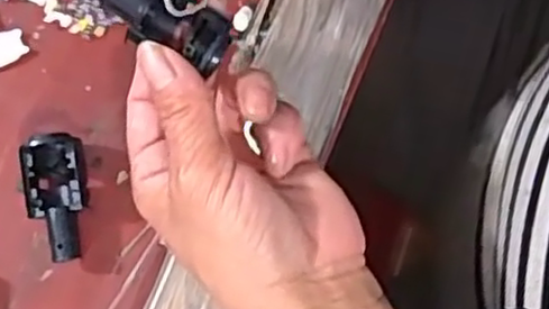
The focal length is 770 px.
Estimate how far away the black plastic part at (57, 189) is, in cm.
32.9
